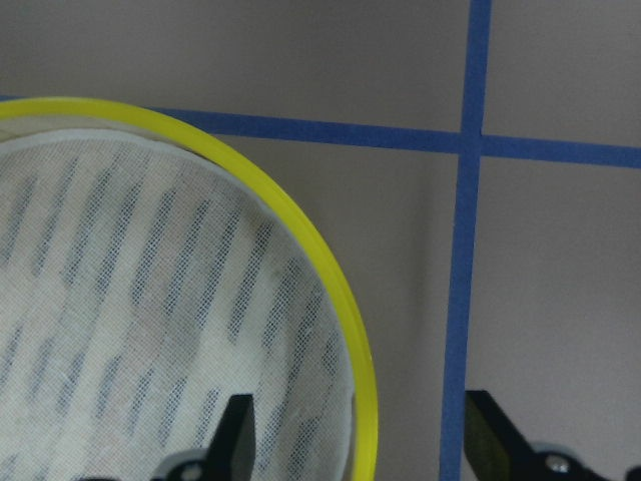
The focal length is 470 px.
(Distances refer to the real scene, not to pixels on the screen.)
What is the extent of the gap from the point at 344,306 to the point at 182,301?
70mm

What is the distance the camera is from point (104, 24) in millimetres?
217

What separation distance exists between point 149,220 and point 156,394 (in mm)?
70

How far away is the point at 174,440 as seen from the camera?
18.8 cm

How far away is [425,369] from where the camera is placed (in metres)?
0.216

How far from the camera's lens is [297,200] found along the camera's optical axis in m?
0.217

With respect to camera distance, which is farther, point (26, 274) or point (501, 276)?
point (501, 276)

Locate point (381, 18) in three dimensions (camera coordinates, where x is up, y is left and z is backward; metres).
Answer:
(0.104, -0.027, -0.218)

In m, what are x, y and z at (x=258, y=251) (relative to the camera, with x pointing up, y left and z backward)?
(-0.004, 0.026, -0.190)

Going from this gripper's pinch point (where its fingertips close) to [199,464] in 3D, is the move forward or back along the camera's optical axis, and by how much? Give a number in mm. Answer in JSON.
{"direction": "back", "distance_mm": 51}

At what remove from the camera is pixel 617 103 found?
0.218 metres

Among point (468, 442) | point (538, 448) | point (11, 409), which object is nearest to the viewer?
point (468, 442)

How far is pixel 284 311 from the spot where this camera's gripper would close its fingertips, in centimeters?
4.9

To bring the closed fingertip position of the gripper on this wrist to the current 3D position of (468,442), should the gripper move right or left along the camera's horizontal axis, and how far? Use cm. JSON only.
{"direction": "right", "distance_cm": 3.4}

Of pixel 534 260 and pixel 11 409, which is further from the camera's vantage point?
pixel 534 260

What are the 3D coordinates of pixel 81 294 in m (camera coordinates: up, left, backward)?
(-0.022, 0.098, -0.189)

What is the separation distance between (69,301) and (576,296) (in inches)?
8.78

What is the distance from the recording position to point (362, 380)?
0.535 ft

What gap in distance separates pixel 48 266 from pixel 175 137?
0.079m

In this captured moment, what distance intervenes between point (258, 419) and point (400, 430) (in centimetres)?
6.9

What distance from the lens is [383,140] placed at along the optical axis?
217 mm

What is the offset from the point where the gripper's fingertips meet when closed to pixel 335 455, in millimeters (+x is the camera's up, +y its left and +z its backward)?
(-29, 7, -27)

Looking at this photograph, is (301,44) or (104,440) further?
(301,44)

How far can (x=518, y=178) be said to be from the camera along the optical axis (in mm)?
218

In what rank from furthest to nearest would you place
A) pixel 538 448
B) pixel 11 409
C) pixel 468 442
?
pixel 538 448 → pixel 11 409 → pixel 468 442

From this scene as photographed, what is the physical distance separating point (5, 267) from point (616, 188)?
0.271 metres

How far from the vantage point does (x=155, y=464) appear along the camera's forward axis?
18.8cm
